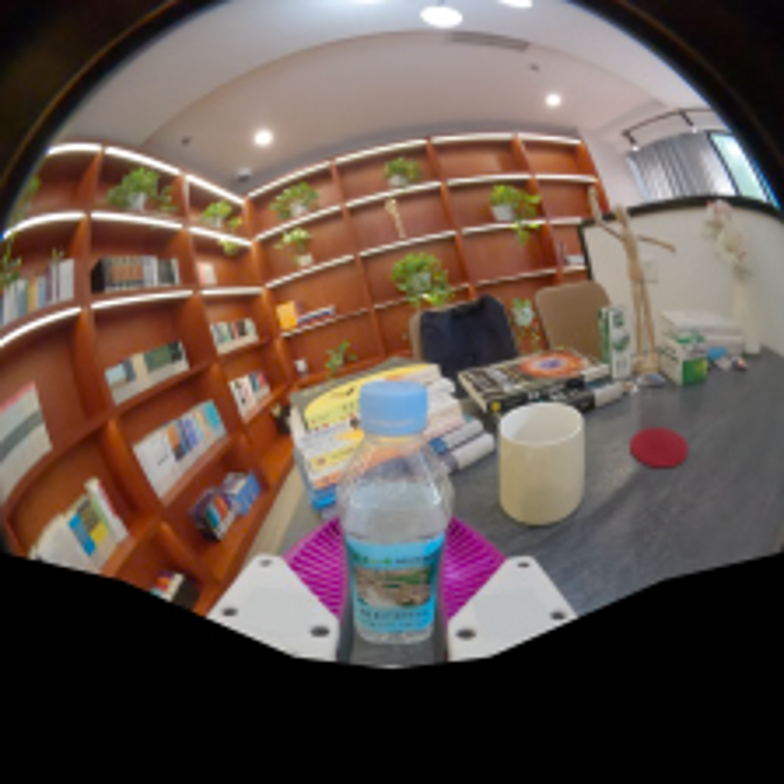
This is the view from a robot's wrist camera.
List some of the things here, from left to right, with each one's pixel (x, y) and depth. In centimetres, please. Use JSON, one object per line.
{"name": "green potted plant", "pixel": [295, 201], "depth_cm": 201.9}
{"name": "green potted plant", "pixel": [295, 243], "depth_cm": 218.0}
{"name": "wooden bookshelf", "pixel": [295, 267], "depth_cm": 236.9}
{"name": "green potted plant", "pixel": [341, 355], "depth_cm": 250.3}
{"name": "green potted plant", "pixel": [404, 169], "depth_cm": 193.0}
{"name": "green potted plant", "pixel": [421, 278], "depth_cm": 216.3}
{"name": "white vase", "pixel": [502, 211], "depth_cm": 199.6}
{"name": "green potted plant", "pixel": [509, 204], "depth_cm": 195.9}
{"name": "green potted plant", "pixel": [523, 316], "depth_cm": 230.6}
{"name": "book", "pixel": [533, 376], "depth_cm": 45.9}
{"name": "cream ceramic mug", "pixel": [540, 453], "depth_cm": 21.4}
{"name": "brown chair", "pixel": [568, 316], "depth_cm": 99.8}
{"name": "green and white box", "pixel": [614, 327], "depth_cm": 42.3}
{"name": "wooden mannequin figure", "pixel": [645, 358], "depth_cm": 44.1}

